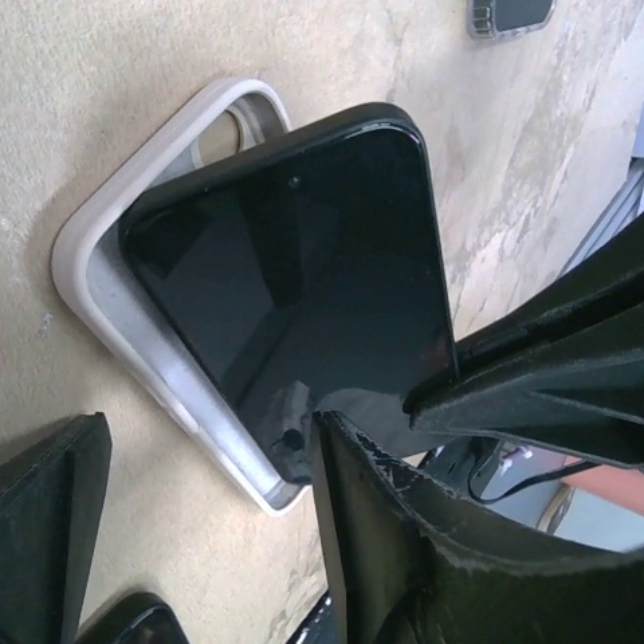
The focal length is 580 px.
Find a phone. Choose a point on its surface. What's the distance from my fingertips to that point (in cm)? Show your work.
Where the fingertips would meet: at (211, 425), depth ~ 14.8 cm
Phone: at (278, 244), depth ~ 13.6 cm
Ahead = object depth - fingertip depth = 13.6 - 14.8 = -1.2 cm
Right of the fingertips ~ 1.6 cm
Down from the fingertips ~ -4.4 cm
Distance = sqrt(ahead**2 + right**2 + down**2) = sqrt((-1.2)**2 + 1.6**2 + (-4.4)**2) = 4.8 cm
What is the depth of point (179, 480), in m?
0.187
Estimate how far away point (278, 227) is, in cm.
13.2
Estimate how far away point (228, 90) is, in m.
0.146
